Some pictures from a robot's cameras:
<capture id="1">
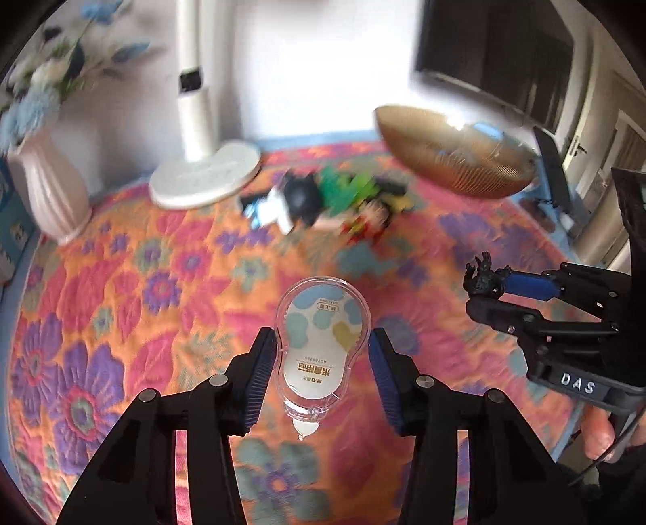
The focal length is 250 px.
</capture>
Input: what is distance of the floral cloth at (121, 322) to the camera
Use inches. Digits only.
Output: 5.9
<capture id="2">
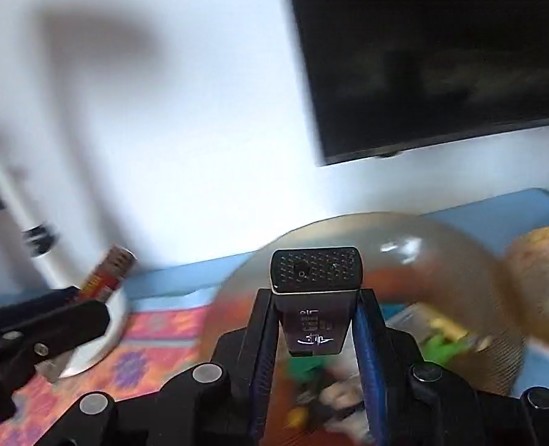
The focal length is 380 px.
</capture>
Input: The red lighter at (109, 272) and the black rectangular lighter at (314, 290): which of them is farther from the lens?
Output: red lighter
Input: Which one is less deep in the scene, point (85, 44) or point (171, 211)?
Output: point (85, 44)
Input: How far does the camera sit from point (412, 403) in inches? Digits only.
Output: 2.8
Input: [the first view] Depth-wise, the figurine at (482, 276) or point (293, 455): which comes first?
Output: point (293, 455)
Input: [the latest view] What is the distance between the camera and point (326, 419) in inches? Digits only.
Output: 10.4
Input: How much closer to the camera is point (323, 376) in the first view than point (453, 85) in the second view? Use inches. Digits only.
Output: 7.6
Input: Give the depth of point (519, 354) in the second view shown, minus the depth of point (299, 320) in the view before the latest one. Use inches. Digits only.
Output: 3.9
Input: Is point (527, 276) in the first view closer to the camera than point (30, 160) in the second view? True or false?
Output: True.
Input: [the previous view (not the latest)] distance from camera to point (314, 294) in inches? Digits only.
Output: 4.7
